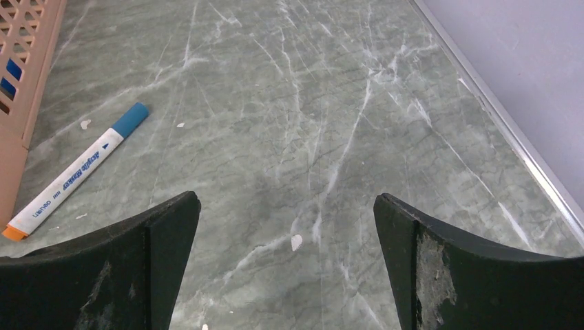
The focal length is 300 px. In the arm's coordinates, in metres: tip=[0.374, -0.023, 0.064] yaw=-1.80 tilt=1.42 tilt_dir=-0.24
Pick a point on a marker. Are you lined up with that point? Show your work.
Marker: at (33, 214)
Spot straight below the gripper: (284, 238)
Error right in the picture ≈ -0.162 m
Error up in the picture ≈ 0.009 m
Picture right, in the arm's axes = (cos(yaw), sin(yaw)) = (cos(-1.80), sin(-1.80)) = (-0.227, -0.974)
Picture up, in the arm's axes = (-sin(yaw), cos(yaw)) = (0.974, -0.227)
Move = error right × picture right + error up × picture up = -0.162 × (-0.227, -0.974) + 0.009 × (0.974, -0.227) = (0.046, 0.156) m
New position = tip + move = (0.374, -0.023) + (0.046, 0.156) = (0.420, 0.133) m
Length of the move = √(0.046² + 0.156²) = 0.163 m
Lined up (within 0.02 m)? 0.163 ≥ 0.02, so no
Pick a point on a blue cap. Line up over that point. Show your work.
Blue cap: at (134, 116)
Spot straight below the gripper: (284, 238)
Error right in the picture ≈ -0.121 m
Error up in the picture ≈ 0.093 m
Picture right, in the arm's axes = (cos(yaw), sin(yaw)) = (cos(-1.80), sin(-1.80)) = (-0.227, -0.974)
Picture up, in the arm's axes = (-sin(yaw), cos(yaw)) = (0.974, -0.227)
Move = error right × picture right + error up × picture up = -0.121 × (-0.227, -0.974) + 0.093 × (0.974, -0.227) = (0.118, 0.097) m
New position = tip + move = (0.374, -0.023) + (0.118, 0.097) = (0.492, 0.074) m
Length of the move = √(0.118² + 0.097²) = 0.153 m
Lined up already (within 0.02 m)? 0.153 ≥ 0.02, so no
